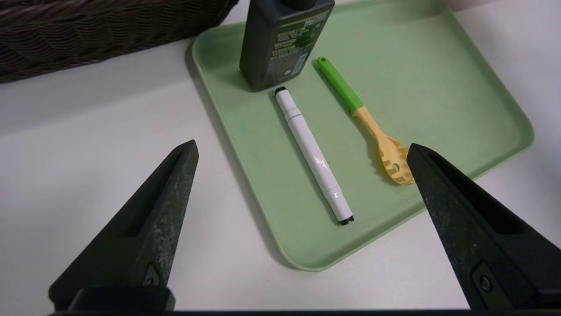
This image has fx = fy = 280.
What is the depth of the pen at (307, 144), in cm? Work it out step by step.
Physical size ≈ 15.2 cm
Edges: (278, 88), (348, 223)
Apparent size = sqrt((348 - 278)^2 + (223 - 88)^2) = 152 px
Distance from the camera = focal length * physical size / apparent size = 280 * 15.2 / 152 = 28.0 cm
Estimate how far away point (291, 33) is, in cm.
23.1
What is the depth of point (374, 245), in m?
0.279
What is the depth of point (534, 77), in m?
0.432
